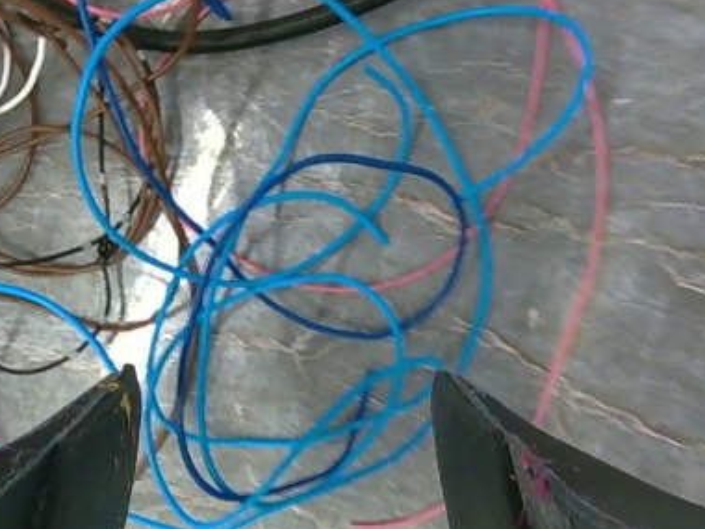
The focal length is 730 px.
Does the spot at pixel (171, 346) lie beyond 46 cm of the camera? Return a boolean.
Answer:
false
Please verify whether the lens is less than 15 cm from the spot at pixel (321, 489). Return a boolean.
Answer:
false
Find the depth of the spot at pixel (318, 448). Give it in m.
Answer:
0.203 m
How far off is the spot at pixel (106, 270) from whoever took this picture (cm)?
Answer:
20.6 cm
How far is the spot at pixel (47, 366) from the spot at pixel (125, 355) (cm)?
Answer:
2.6 cm
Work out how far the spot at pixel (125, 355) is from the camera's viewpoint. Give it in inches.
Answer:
8.2 in
